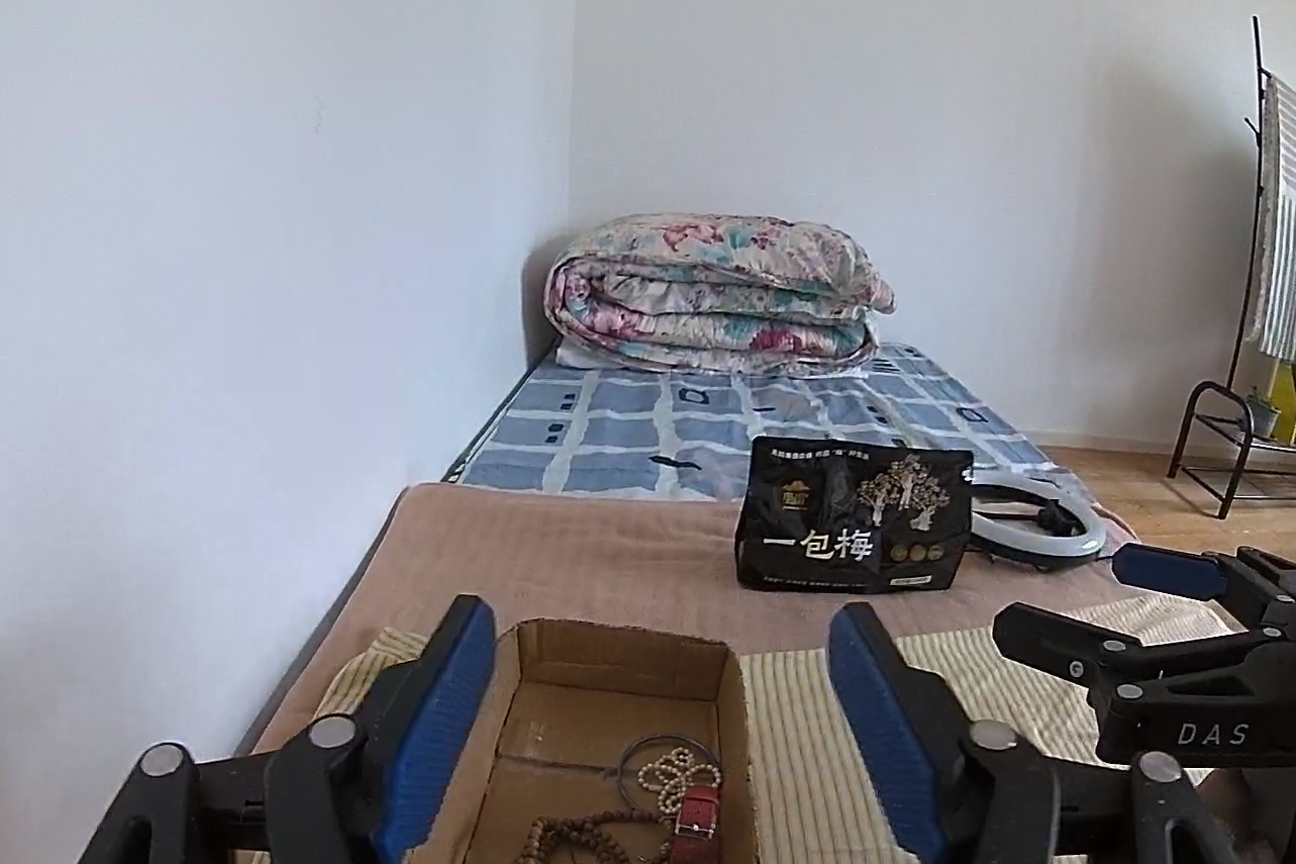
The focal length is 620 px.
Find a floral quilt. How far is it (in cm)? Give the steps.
Position in the image: (713, 293)
Endpoints: (716, 369), (722, 215)
Size in pixels = √((722 − 716)² + (369 − 215)²) = 154 px
True size ≈ 33.4 cm
Distance = focal length × true size / size in pixels = 620 × 33.4 / 154 = 134.5 cm
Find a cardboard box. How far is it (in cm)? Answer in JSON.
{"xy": [573, 694], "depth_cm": 44.2}
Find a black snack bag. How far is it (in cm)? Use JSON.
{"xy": [836, 516], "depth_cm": 58.1}
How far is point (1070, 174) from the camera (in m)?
1.512
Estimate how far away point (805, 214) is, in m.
1.625
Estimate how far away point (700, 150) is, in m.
1.567
